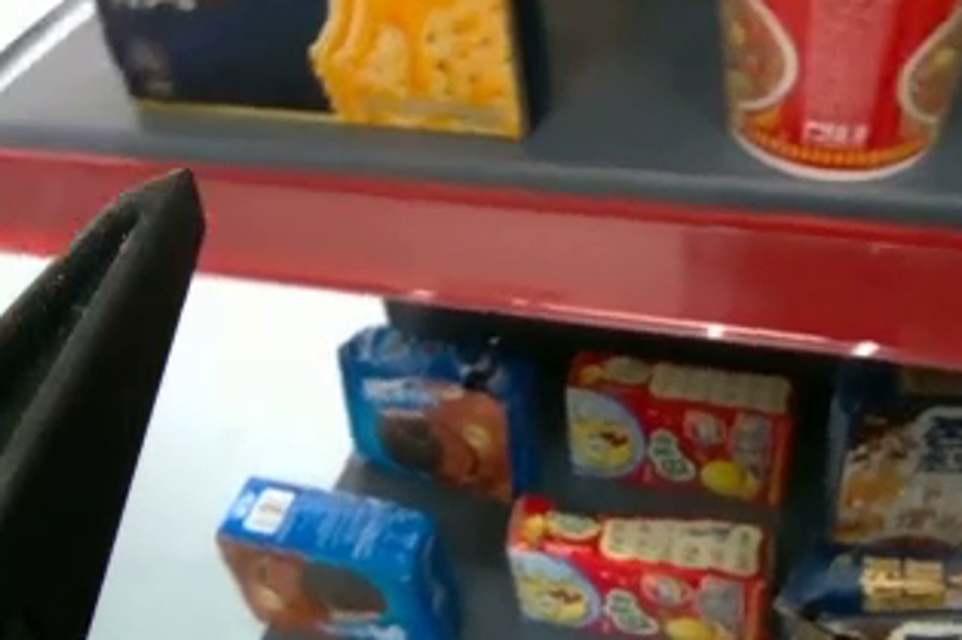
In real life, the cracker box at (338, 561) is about 13.6 centimetres long.
